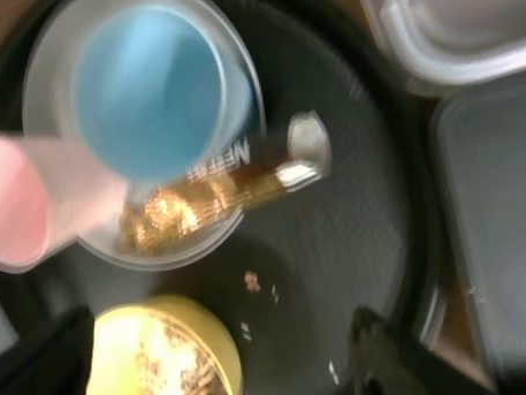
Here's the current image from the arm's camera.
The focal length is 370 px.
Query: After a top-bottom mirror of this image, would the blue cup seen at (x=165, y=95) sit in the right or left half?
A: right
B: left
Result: B
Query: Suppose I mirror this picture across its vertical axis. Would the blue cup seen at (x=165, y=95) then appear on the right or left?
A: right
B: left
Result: A
